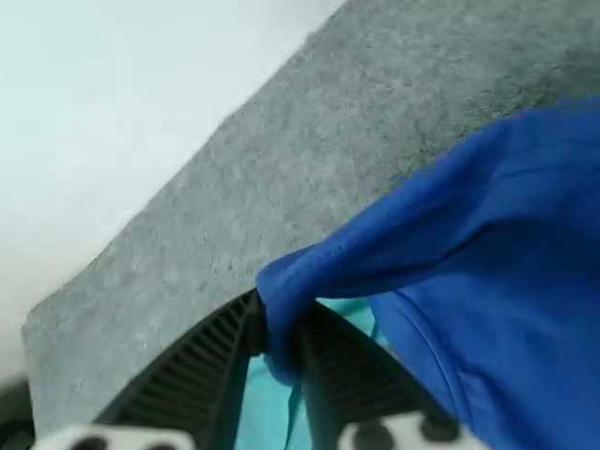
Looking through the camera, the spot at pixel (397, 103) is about 31.6cm away.
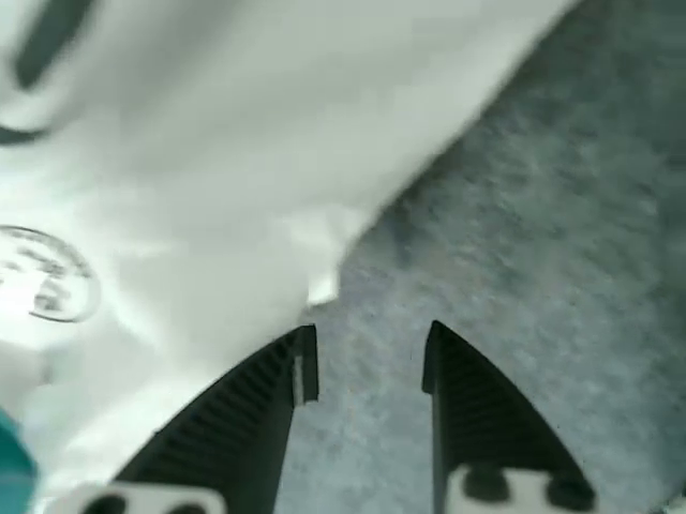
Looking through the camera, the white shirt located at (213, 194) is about 13.5cm away.
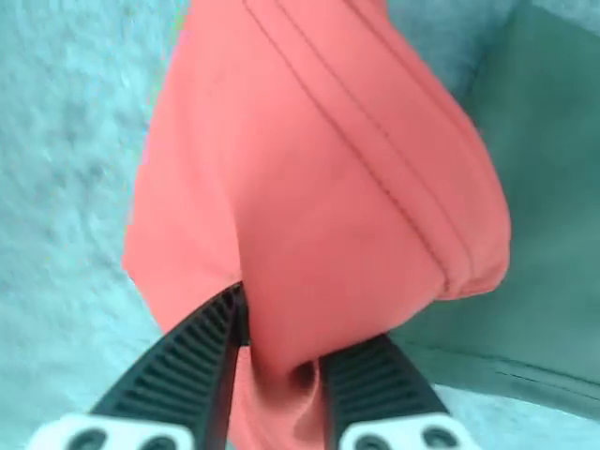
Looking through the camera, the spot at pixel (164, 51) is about 18.6cm away.
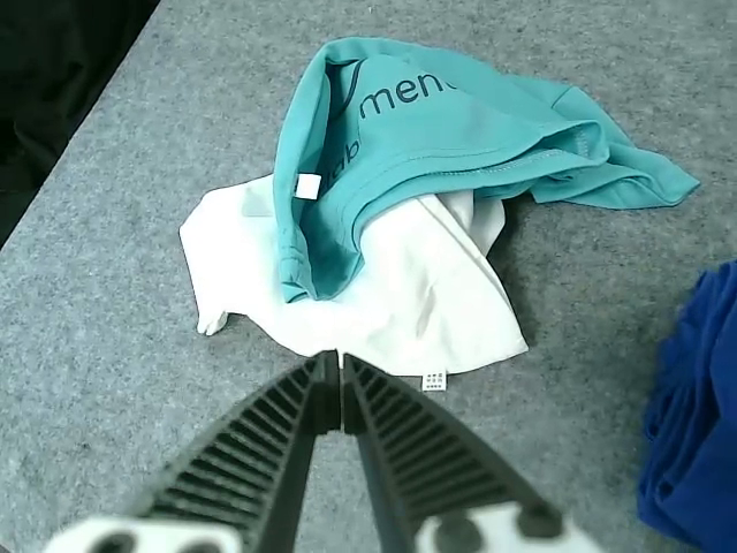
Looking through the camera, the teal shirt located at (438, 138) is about 27.1cm away.
